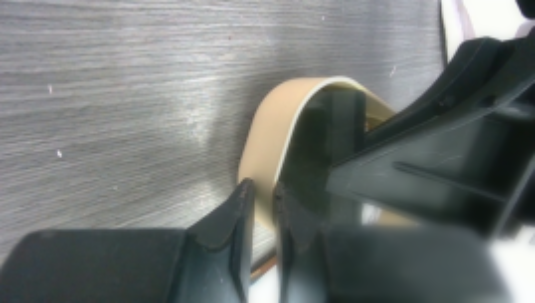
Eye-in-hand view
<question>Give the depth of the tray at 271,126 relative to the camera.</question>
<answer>Roughly 143 millimetres</answer>
